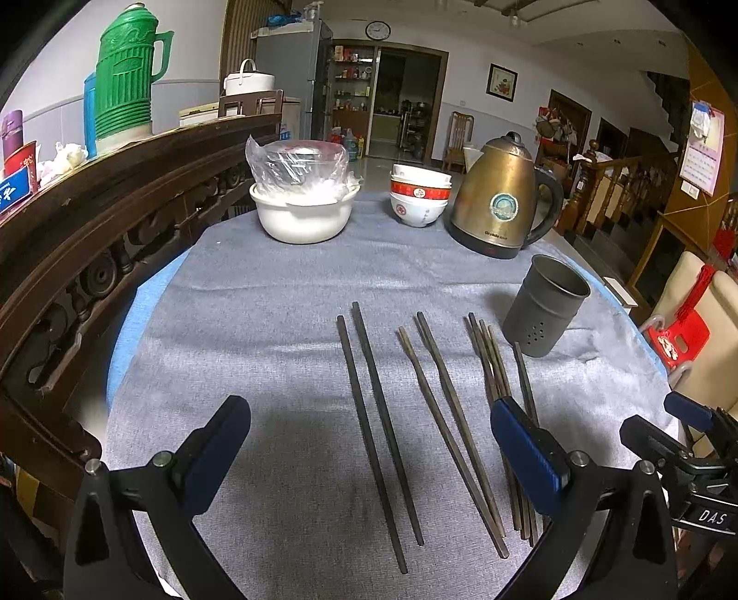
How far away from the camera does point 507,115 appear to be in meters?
3.322

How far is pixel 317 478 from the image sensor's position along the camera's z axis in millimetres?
188

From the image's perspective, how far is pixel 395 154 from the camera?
4.206m

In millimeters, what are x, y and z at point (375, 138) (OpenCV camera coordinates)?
(122, -3100, 4242)

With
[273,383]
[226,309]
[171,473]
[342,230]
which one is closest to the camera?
[171,473]

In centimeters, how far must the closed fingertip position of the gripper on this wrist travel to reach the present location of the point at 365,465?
10.7

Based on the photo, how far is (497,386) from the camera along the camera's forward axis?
26.2 cm

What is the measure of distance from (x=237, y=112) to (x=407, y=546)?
1.758 metres

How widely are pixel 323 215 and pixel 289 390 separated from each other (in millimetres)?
268

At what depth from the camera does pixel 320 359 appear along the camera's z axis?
0.271 metres

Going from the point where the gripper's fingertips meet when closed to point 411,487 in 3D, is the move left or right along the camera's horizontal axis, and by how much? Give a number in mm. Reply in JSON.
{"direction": "right", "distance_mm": 33}

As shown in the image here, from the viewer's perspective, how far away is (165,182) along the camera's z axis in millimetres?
331

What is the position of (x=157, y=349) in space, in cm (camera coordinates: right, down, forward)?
(-23.1, 3.6, 24.6)

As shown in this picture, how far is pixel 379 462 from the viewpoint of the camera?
0.666 feet

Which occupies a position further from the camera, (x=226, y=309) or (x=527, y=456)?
(x=226, y=309)

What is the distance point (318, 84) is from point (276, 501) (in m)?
3.164

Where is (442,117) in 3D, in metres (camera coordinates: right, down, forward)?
(1.167, -3.137, 3.536)

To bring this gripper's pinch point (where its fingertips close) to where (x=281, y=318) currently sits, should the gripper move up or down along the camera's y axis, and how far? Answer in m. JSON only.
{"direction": "up", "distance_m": 0.033}

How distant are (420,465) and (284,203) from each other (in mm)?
362

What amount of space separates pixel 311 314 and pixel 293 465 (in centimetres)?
17.4

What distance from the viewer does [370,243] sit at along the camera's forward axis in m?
0.463

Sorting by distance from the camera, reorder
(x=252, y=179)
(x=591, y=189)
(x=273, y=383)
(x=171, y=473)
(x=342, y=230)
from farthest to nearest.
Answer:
(x=591, y=189) > (x=252, y=179) > (x=342, y=230) > (x=273, y=383) > (x=171, y=473)

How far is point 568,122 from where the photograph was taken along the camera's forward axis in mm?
3130

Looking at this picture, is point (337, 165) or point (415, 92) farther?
point (415, 92)

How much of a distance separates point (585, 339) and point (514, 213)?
0.244m

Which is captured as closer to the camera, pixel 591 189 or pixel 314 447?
pixel 314 447

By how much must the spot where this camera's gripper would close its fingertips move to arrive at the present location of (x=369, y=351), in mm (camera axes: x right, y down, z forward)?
(2, 0, 154)
